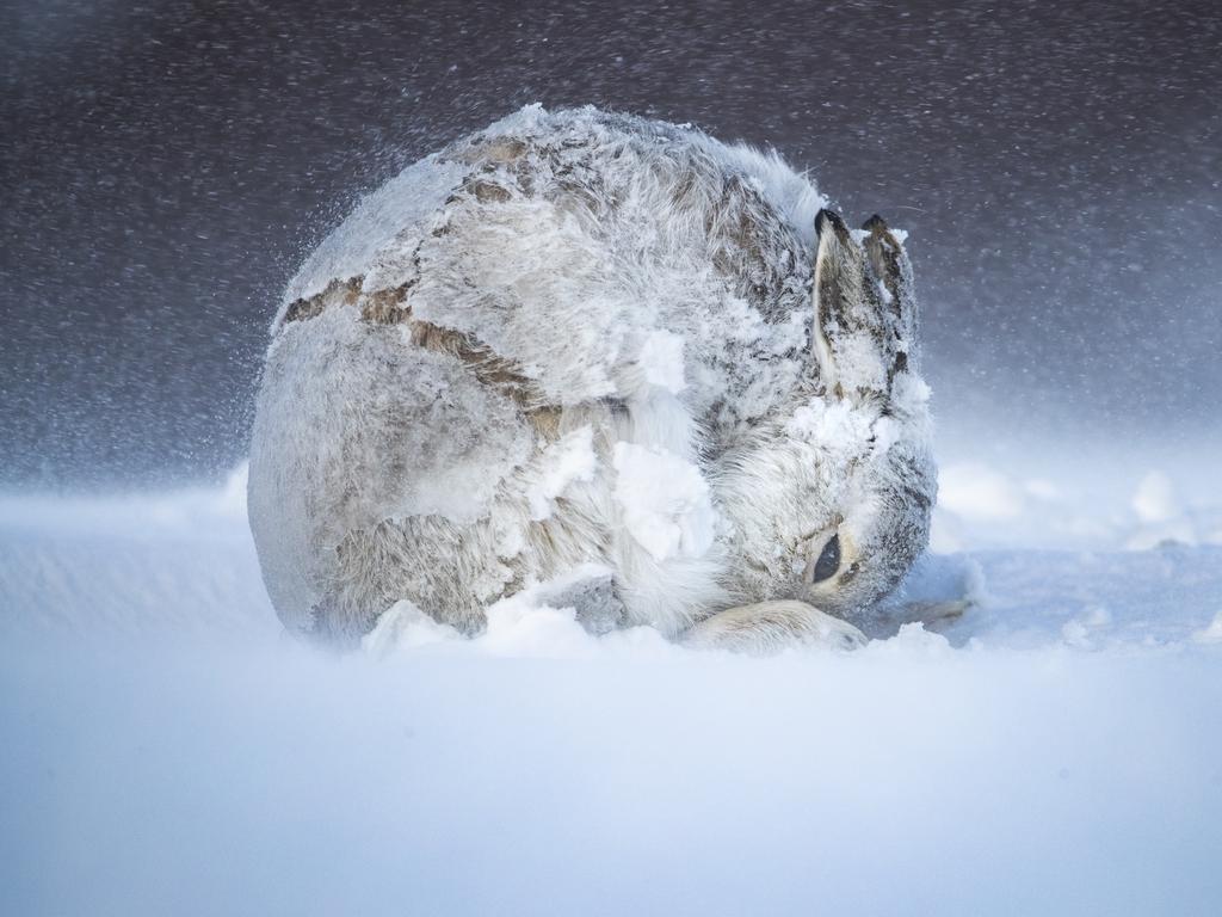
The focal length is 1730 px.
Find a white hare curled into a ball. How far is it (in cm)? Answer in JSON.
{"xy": [597, 395], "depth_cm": 72.8}
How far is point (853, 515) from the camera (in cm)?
79.0
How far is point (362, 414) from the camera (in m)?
0.73
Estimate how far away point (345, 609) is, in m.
0.76
